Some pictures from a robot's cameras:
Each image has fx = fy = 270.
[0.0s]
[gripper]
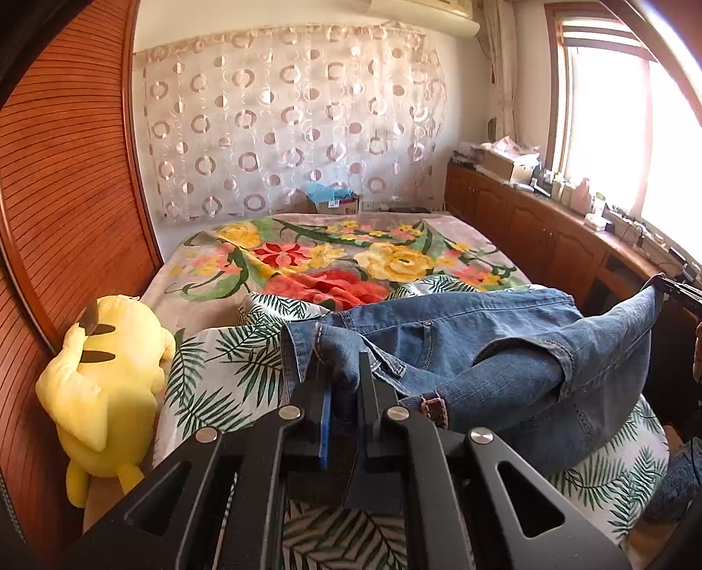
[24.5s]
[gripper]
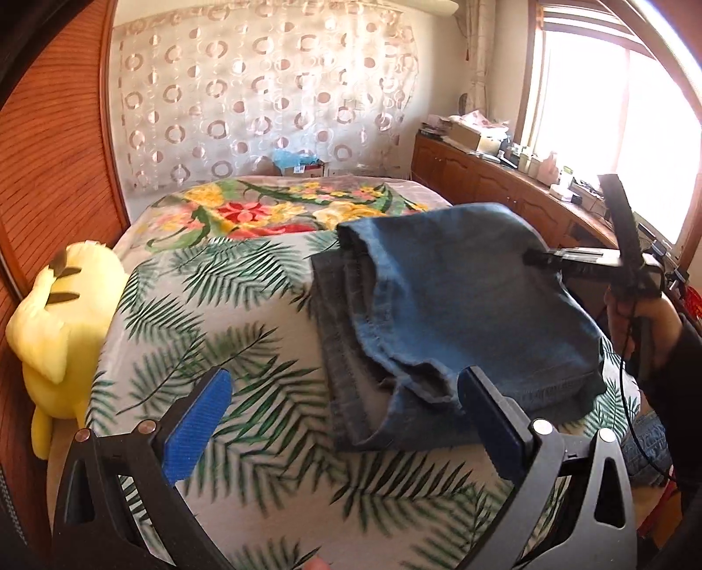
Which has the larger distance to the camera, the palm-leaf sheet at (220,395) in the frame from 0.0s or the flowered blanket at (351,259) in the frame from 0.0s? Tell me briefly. The flowered blanket, by depth.
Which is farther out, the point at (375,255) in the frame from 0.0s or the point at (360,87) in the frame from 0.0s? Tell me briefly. The point at (360,87) in the frame from 0.0s is the farther one.
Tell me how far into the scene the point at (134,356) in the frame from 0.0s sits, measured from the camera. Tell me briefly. About 38.5 cm from the camera.
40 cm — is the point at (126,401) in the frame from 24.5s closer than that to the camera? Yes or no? yes
